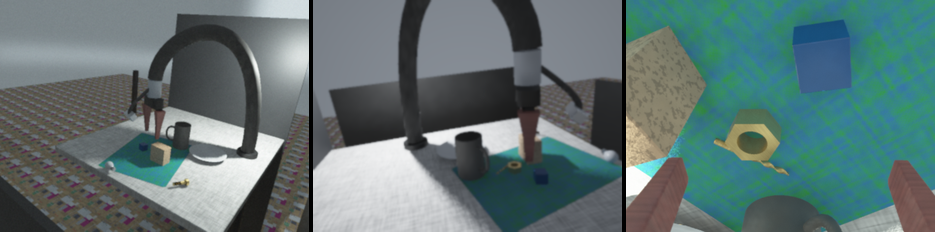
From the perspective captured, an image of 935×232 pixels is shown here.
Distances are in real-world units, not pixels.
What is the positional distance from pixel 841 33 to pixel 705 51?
81 mm

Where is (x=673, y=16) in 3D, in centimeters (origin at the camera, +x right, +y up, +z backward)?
(-5.9, 5.5, -15.6)

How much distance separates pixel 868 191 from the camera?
232 mm

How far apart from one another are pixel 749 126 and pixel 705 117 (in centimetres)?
3.9

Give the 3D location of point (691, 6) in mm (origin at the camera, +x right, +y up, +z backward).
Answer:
(-48, 59, -152)

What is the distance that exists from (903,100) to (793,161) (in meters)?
0.092

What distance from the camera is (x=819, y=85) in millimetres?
144

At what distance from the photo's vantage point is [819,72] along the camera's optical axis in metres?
0.140

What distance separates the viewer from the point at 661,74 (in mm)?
140

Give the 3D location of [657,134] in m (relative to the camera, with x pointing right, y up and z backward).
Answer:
(-0.055, -0.008, -0.126)

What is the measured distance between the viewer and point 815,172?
0.727 ft

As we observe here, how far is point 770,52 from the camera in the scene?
0.164m

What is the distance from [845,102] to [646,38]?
122 mm

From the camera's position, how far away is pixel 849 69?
13.7cm

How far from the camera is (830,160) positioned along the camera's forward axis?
8.39 inches

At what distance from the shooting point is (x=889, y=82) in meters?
0.170
